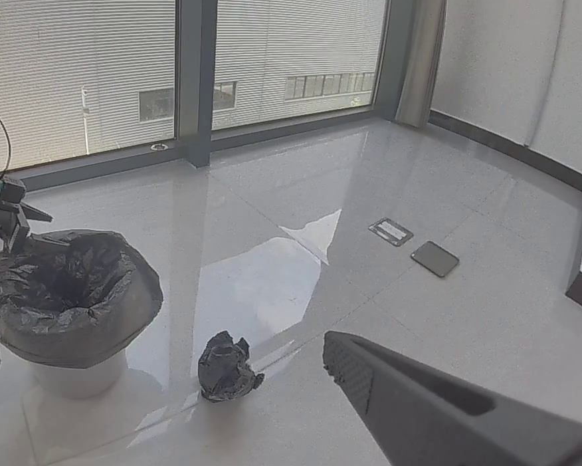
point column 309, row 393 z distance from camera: 26.4 inches
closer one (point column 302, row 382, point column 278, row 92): point column 302, row 382
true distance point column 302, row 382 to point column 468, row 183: 51.9 inches
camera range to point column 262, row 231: 41.3 inches
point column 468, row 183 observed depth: 63.7 inches
